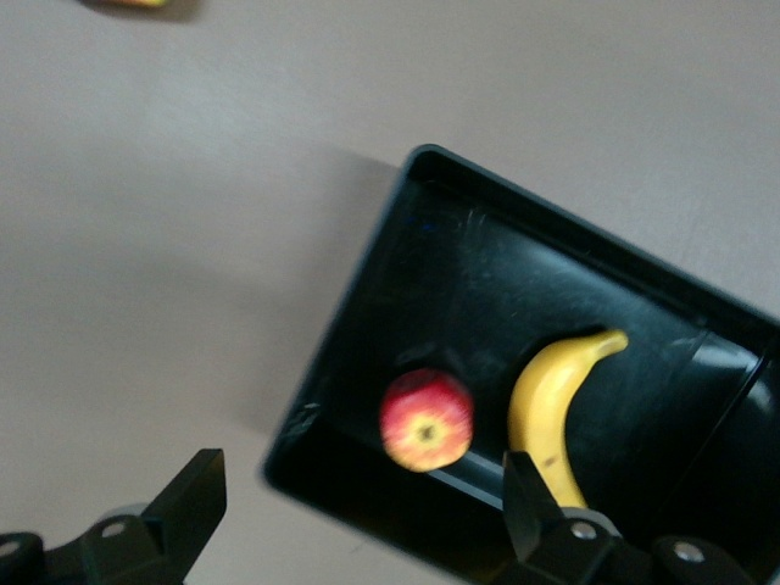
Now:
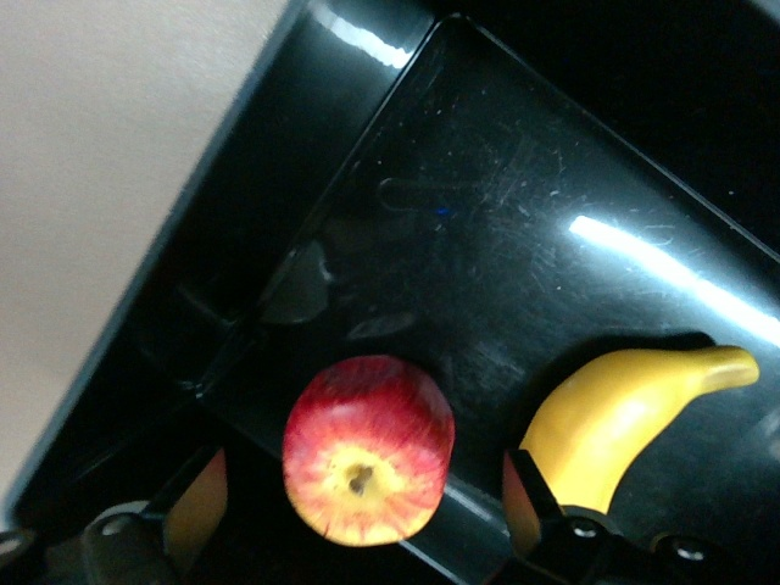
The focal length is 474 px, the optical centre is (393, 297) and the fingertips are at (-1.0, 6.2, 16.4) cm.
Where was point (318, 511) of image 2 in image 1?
[407, 454]
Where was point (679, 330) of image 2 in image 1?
[584, 325]
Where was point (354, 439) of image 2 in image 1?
[419, 412]
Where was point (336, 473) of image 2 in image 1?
[413, 432]
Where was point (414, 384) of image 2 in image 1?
[444, 380]
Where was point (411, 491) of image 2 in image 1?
[454, 433]
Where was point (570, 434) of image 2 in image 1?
[533, 393]
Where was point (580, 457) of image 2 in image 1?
[541, 407]
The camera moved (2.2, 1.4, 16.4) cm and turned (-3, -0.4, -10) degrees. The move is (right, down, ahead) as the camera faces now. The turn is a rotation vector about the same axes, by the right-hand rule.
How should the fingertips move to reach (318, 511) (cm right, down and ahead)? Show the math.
Match in image 1: (407, 454)
Lens distortion: small
Corrected for the turn = (407, 454) rotated by (3, 0.4, 10) degrees = (385, 427)
Disparity in y = 427 - 511 = -84 px
Pixels from centre = 427 - 297 = 130 px
Depth = (focal length * move down - pixels from centre * move ahead) / disparity = (474 * 1.4 - 130 * 16.4) / (-84) = (663.6 - 2132) / (-84) = -1468.4 / (-84) = 17.5 cm
Right of the camera = (x - centre x) * depth / focal length = (318 - 393) * 17.5 / 474 = -2.8 cm
Down from the camera = (y - centre y) * depth / focal length = (511 - 297) * 17.5 / 474 = 7.9 cm
Offset = (right, down, depth) - fingertips = (-2.8, 7.9, 17.5) - (-1.0, 6.2, 16.4) = (-1.8, 1.7, 1.1) cm
Is that point where the fingertips would close? maybe
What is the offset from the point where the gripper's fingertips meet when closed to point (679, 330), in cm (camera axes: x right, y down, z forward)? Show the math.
Match in image 1: (584, 325)
Lens distortion: small
Corrected for the turn = (584, 325) rotated by (3, 0.4, 10) degrees = (582, 333)
Disparity in x = 582 - 679 = -97 px
Pixels from centre = 582 - 393 = 189 px
Depth = (focal length * move right - pixels from centre * move ahead) / disparity = (474 * 2.2 - 189 * 16.4) / (-97) = (1042.8 - 3099.6) / (-97) = -2056.8 / (-97) = 21.2 cm
Right of the camera = (x - centre x) * depth / focal length = (679 - 393) * 21.2 / 474 = 12.8 cm
Down from the camera = (y - centre y) * depth / focal length = (330 - 297) * 21.2 / 474 = 1.5 cm
Offset = (right, down, depth) - fingertips = (12.8, 1.5, 21.2) - (-1.0, 6.2, 16.4) = (13.8, -4.7, 4.8) cm
Is that point where the fingertips would close? no
